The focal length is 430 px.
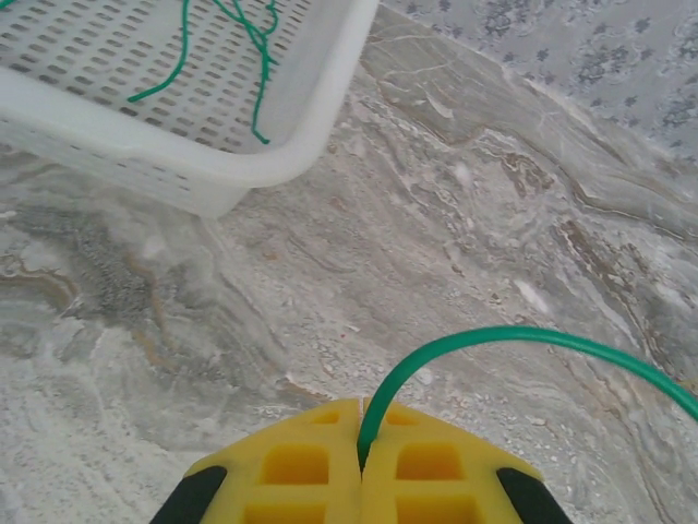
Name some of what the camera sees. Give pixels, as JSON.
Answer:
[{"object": "single green cable", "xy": [491, 335]}]

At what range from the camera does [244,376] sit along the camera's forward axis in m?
0.229

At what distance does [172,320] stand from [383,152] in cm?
19.5

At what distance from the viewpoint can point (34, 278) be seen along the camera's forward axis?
0.214 metres

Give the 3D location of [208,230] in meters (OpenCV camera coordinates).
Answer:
(-0.087, -0.019, 0.256)

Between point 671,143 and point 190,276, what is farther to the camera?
point 671,143

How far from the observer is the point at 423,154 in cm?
34.4

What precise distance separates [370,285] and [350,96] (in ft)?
0.533

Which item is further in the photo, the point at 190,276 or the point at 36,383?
the point at 190,276

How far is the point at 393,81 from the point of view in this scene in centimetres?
36.9

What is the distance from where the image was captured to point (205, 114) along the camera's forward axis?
282 mm

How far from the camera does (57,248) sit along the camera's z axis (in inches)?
8.81

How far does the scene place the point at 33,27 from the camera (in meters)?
0.266

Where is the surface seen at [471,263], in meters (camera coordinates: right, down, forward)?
(0.086, 0.001, 0.313)

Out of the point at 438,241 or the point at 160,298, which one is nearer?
the point at 160,298

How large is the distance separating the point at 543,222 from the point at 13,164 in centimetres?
36.9

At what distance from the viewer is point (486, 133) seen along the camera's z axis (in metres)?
0.382
